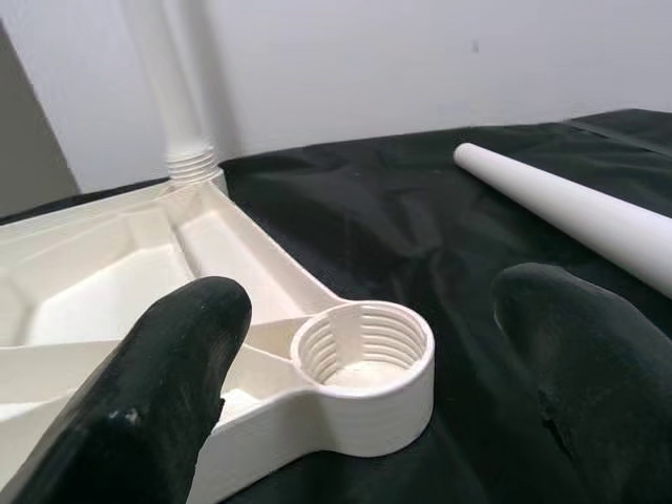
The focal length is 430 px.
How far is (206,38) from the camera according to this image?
46.5 cm

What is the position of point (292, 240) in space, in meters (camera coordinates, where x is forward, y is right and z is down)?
(0.293, -0.029, -0.002)

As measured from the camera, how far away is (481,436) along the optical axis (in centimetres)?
13.5

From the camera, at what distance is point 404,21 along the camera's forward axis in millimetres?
465

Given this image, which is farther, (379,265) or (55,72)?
(55,72)

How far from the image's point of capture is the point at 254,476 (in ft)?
0.450

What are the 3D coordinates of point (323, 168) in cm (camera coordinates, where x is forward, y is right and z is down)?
(44.2, -1.1, -7.8)

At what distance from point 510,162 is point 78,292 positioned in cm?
32.9

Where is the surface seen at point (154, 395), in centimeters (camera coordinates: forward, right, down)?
(6.0, -2.5, 2.1)

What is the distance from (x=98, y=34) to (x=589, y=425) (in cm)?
56.1

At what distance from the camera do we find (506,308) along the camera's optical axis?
96 mm

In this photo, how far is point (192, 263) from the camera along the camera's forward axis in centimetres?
29.6

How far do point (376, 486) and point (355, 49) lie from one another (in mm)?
451

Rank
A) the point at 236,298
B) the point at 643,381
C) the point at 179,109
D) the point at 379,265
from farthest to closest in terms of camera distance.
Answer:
the point at 179,109
the point at 379,265
the point at 236,298
the point at 643,381

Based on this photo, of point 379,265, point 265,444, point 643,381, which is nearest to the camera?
point 643,381

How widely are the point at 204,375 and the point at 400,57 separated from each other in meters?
0.478

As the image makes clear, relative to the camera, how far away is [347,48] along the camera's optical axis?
474 millimetres

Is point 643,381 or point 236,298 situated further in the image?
point 236,298

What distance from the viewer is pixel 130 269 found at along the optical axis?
1.017ft

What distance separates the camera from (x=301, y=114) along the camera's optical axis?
50.1 centimetres

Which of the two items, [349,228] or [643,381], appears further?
[349,228]

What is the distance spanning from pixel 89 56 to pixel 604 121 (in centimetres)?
57.9

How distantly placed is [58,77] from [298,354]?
508 millimetres
